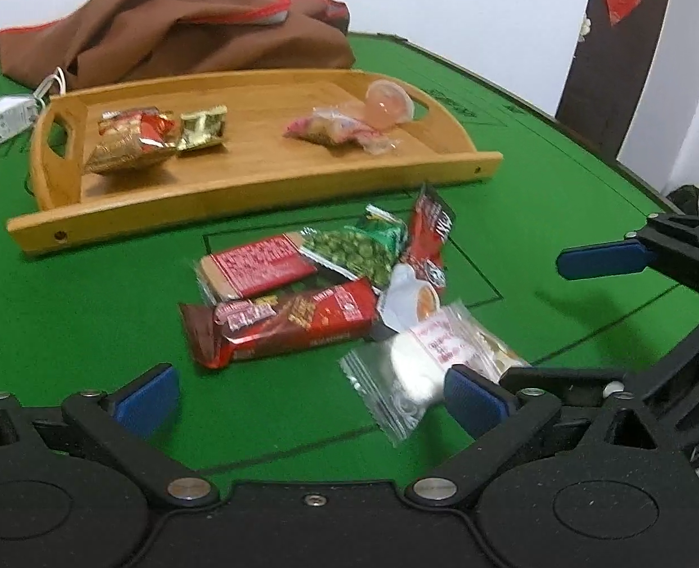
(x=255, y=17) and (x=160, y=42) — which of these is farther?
(x=255, y=17)

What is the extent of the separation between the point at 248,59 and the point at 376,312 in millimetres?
375

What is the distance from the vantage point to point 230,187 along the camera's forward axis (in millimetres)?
241

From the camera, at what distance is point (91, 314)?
7.21 inches

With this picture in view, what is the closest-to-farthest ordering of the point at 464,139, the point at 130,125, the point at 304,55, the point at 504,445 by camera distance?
1. the point at 504,445
2. the point at 130,125
3. the point at 464,139
4. the point at 304,55

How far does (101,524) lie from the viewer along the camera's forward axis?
0.046 metres

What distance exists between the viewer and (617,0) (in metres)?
1.293

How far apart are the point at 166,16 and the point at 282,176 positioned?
27.2 cm

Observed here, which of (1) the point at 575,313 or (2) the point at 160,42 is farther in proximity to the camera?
(2) the point at 160,42

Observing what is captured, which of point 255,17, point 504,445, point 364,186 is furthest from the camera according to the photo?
point 255,17

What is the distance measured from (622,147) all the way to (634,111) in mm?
242

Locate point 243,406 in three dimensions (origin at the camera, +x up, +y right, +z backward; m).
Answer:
(-0.052, -0.044, -0.166)

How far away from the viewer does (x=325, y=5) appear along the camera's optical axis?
577 mm

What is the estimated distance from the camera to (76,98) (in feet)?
1.092

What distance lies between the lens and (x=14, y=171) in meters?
0.266

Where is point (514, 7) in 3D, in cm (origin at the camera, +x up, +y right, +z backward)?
(83.6, 53.1, -101.1)

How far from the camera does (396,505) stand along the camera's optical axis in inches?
2.36

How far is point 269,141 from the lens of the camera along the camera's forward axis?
1.091 feet

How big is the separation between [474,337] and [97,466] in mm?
169

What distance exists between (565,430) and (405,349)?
0.095 m

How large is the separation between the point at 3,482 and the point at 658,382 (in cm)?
17.3

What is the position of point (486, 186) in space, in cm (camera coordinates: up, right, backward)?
(8.8, 12.6, -36.3)
